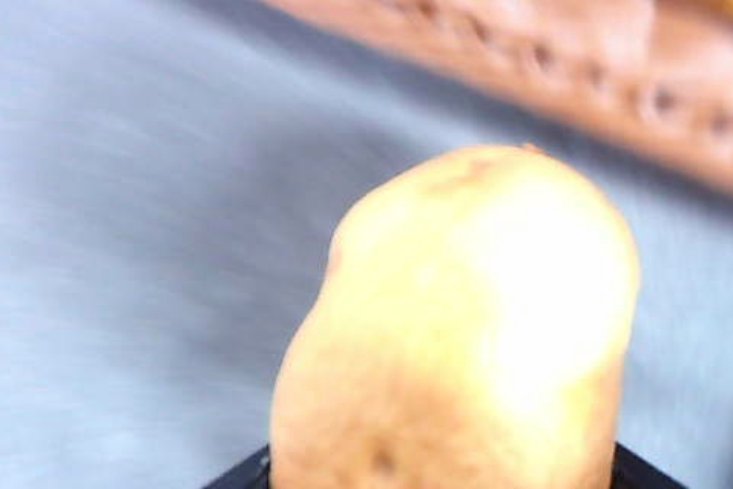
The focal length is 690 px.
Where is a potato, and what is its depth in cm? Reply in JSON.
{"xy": [447, 390], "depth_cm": 10.2}
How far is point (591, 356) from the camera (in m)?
0.11
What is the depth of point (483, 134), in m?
0.23
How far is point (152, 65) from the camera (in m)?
0.26
